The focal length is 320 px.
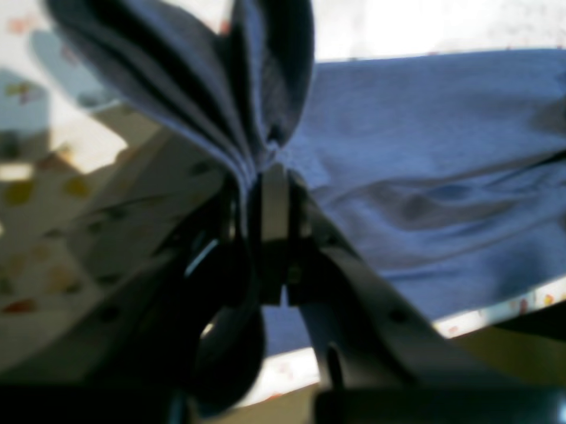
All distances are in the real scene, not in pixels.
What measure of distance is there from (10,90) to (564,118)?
0.351 m

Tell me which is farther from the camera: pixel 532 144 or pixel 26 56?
pixel 532 144

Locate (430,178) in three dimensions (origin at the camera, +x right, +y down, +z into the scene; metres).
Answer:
(0.094, -0.021, 0.211)

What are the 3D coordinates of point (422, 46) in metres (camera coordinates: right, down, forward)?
(0.093, -0.111, 0.222)

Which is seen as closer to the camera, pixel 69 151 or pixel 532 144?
pixel 69 151

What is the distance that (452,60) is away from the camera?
8.64 inches

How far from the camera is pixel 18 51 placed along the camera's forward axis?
0.483 ft

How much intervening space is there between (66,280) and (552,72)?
34.2cm

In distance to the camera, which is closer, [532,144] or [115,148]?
[115,148]

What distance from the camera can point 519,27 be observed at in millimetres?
253

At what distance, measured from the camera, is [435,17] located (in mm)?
226

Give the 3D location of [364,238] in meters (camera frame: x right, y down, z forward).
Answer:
(0.050, 0.016, 0.204)

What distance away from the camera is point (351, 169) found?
194 millimetres

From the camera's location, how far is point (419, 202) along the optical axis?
0.214 meters

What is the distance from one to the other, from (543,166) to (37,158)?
336mm

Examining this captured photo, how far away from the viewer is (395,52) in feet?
0.702

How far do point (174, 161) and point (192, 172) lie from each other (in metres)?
0.012

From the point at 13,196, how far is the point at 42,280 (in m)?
0.045

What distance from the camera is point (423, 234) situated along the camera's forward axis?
219 millimetres

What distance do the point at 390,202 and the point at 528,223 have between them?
120 millimetres

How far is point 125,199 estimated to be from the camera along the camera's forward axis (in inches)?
6.68
